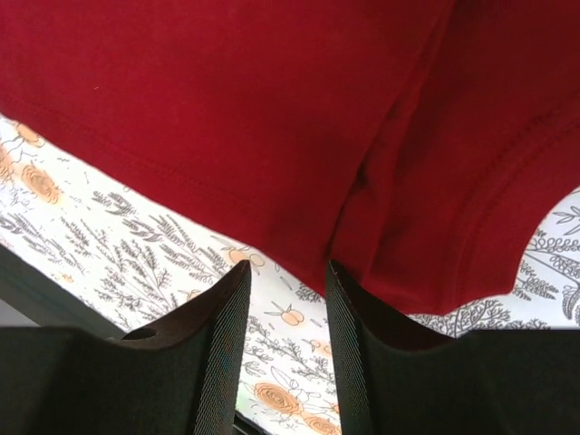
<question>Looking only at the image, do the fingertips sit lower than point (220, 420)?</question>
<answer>no</answer>
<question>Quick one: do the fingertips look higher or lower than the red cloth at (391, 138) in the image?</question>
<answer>lower</answer>
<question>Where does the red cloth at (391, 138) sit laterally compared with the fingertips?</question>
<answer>right: 3.4 cm</answer>
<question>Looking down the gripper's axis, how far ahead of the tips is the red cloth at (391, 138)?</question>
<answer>around 1.3 cm</answer>
